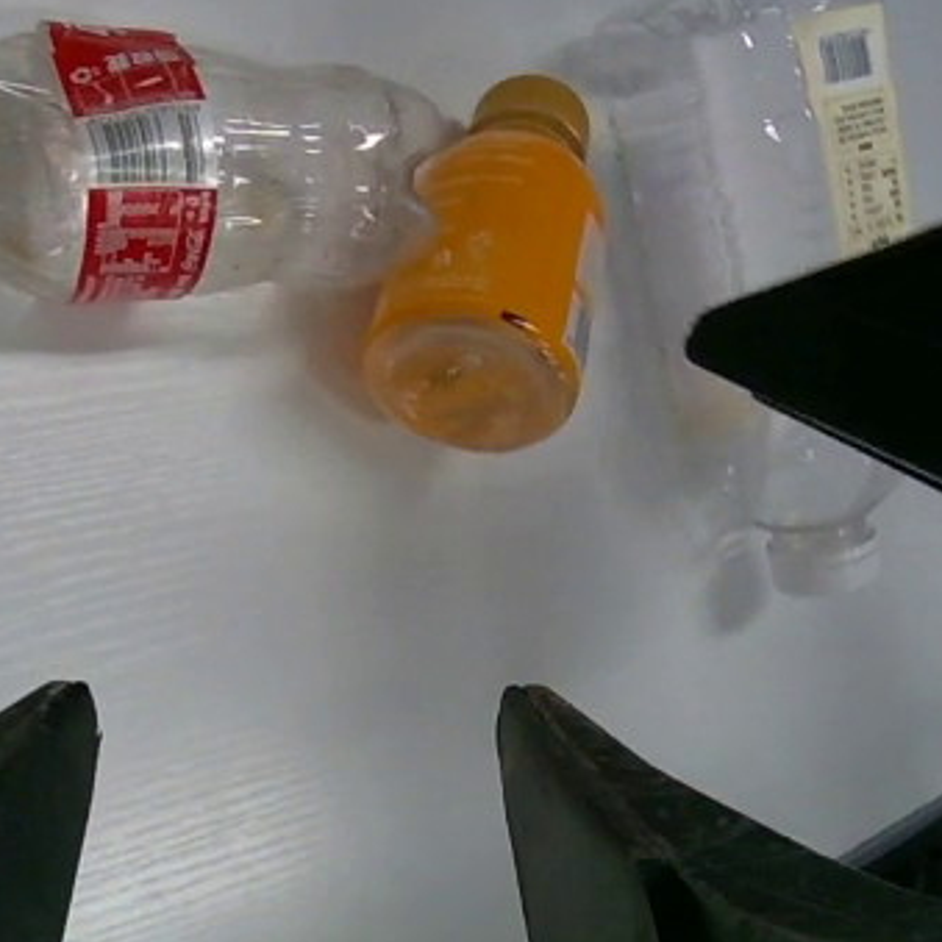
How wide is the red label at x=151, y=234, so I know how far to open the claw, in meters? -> Just about 0.028 m.
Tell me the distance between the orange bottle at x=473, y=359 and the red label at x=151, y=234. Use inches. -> roughly 3.8 in
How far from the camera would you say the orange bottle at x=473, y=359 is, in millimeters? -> 298 mm, roughly.
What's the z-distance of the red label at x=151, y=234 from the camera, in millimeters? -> Estimated at 248 mm.
